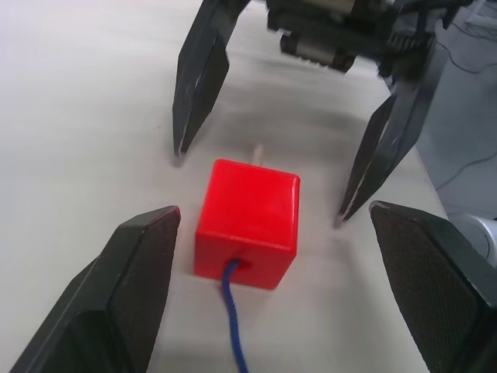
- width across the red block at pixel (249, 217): 3 cm
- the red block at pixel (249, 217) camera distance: 9 cm
